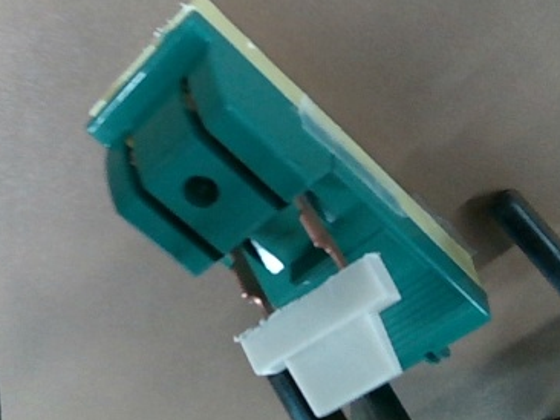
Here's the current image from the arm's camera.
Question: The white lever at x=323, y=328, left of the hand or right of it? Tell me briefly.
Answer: Right, that's it.

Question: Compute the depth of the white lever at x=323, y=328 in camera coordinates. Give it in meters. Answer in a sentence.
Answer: Its depth is about 0.144 m.

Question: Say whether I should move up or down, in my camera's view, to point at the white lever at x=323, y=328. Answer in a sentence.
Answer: Shift up, then it points at the white lever at x=323, y=328.

